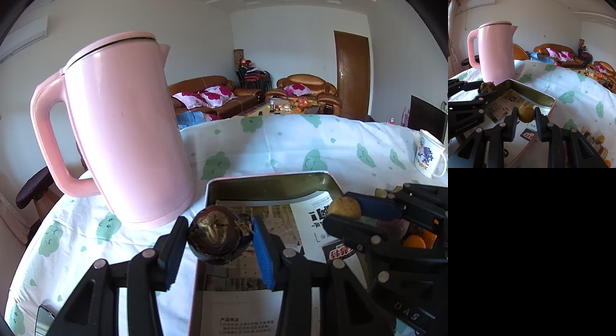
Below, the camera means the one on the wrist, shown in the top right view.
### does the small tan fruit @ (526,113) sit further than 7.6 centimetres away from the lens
yes

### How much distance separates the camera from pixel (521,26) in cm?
195.1 centimetres

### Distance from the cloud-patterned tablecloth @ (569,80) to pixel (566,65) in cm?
214.9 centimetres

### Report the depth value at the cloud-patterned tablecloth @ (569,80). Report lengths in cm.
27.3 centimetres

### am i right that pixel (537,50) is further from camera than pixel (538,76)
yes

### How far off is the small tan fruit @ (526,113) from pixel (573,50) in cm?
418.4 centimetres

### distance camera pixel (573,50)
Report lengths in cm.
330.7 centimetres

